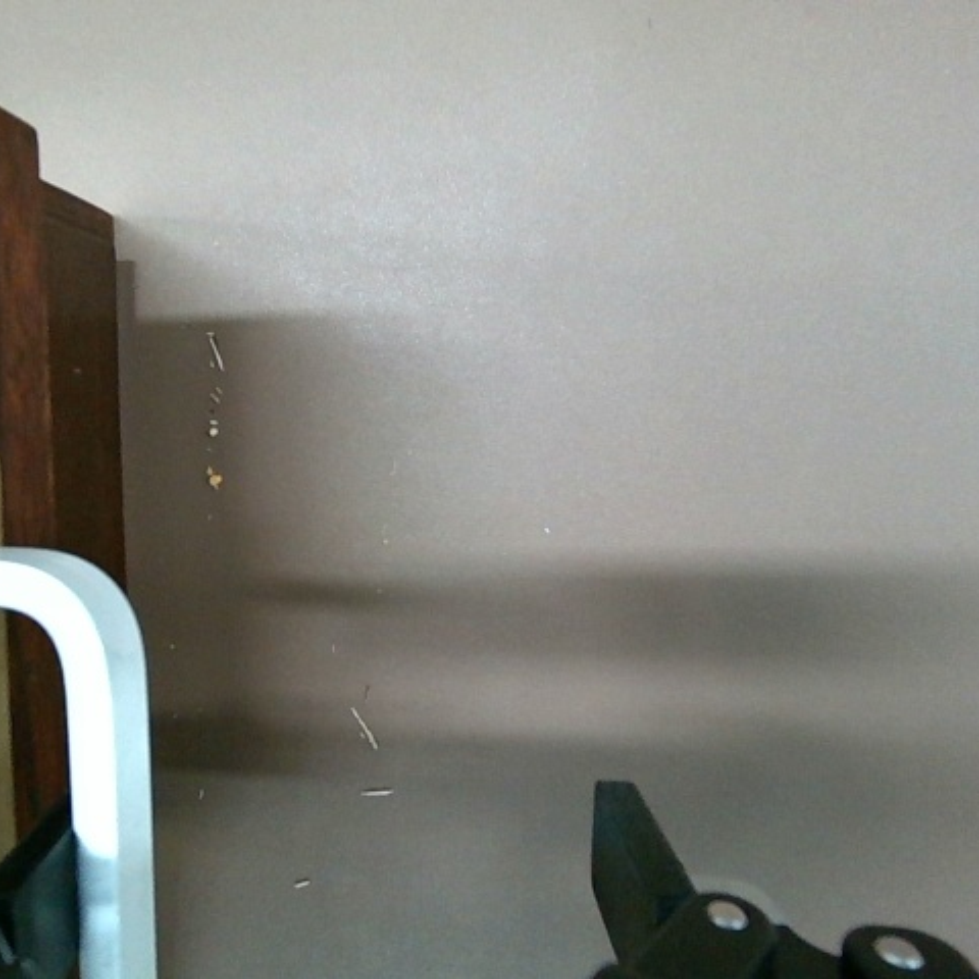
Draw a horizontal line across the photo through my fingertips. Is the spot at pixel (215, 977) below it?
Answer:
Yes
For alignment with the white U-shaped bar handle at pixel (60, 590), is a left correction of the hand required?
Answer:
Yes
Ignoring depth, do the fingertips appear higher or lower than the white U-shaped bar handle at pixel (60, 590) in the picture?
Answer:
Lower
